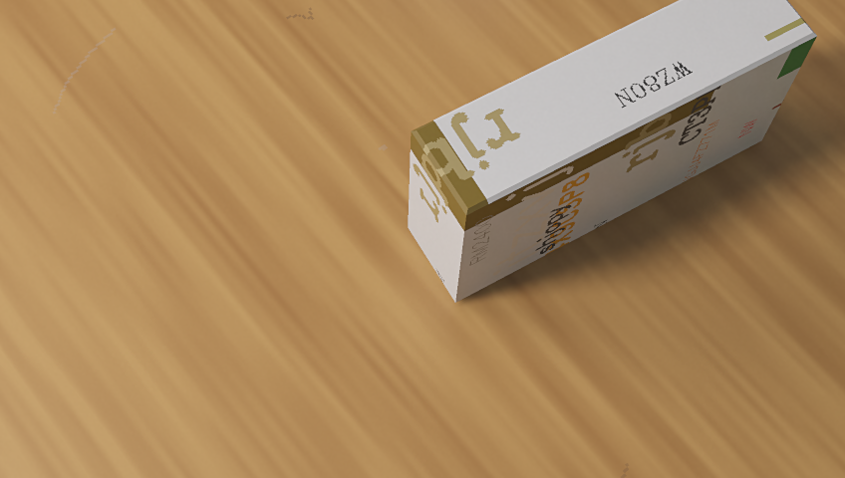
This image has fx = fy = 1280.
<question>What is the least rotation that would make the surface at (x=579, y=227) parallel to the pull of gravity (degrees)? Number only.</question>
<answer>0</answer>
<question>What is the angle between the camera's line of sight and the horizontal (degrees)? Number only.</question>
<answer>65</answer>
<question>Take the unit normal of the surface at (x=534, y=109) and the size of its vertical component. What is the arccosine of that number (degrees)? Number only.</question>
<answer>0</answer>
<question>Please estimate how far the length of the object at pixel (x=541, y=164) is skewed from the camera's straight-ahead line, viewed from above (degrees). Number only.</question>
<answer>57</answer>
